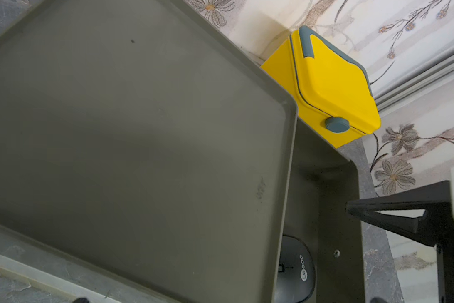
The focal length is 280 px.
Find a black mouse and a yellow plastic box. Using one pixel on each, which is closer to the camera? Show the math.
Black mouse: at (295, 264), depth ≈ 24.8 cm
Yellow plastic box: at (323, 78), depth ≈ 48.1 cm
Compare the depths: 24.8 < 48.1
Answer: black mouse
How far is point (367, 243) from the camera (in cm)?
65.8
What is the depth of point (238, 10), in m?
0.603
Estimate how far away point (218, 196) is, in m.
0.189
